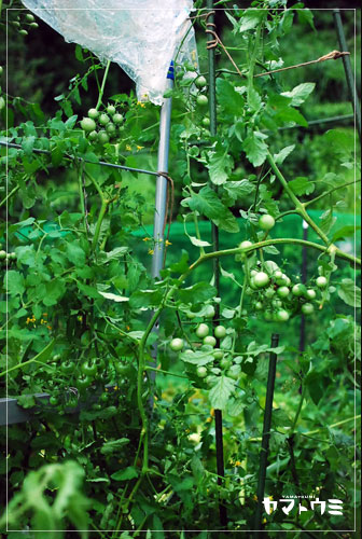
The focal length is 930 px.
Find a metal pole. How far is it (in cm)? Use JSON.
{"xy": [162, 180], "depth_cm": 200.4}
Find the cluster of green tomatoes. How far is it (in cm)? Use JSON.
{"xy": [212, 349], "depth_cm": 158.9}
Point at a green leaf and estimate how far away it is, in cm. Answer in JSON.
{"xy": [212, 209], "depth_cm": 166.1}
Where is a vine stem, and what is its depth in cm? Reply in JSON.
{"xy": [296, 201], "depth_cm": 161.4}
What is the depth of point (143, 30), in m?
1.90
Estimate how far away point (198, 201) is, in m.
1.66
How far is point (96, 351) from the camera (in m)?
1.71
